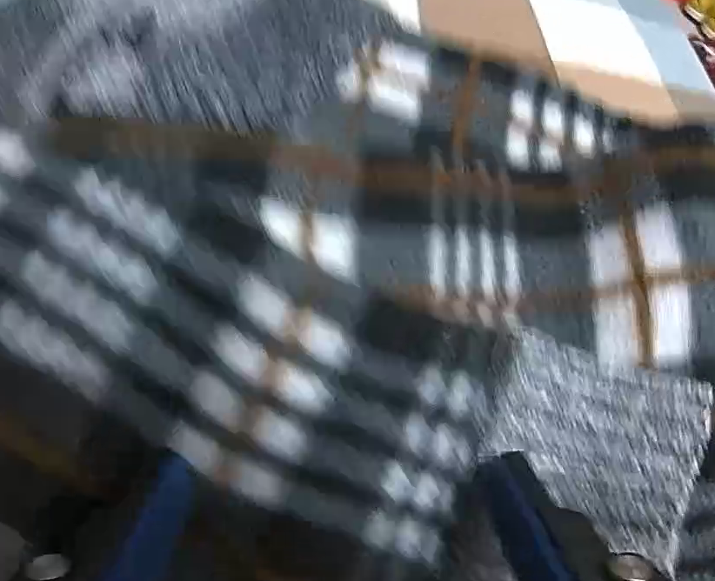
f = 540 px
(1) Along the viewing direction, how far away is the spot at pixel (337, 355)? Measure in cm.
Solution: It's roughly 13.2 cm from the lens.
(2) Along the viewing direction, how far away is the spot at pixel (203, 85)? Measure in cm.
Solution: Its depth is about 16.9 cm.
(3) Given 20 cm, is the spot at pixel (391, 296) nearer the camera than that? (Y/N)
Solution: Y
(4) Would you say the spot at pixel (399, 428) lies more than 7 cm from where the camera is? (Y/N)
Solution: Y
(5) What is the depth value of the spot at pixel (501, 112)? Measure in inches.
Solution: That's 7.3 in.
